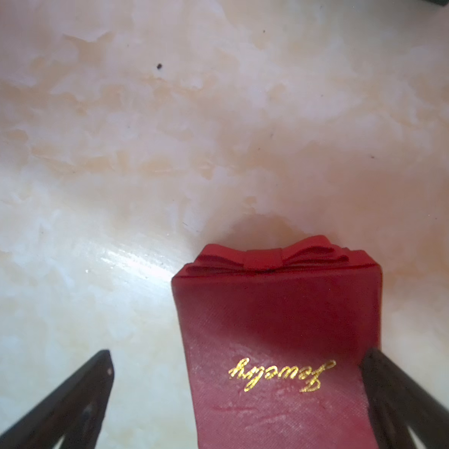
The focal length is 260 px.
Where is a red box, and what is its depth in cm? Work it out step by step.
Position in the image: (280, 311)
Endpoints: (184, 346), (378, 346)
Apparent size = 378 - 184 = 194 px
Physical size ≈ 7.6 cm
Depth = focal length × physical size / apparent size = 260 × 7.6 / 194 = 10.2 cm
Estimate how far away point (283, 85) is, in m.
0.126
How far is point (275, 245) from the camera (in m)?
0.138
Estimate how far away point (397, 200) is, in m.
0.128
